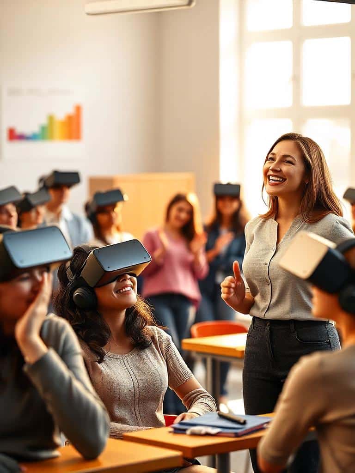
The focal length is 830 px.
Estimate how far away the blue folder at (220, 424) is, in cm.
250.0
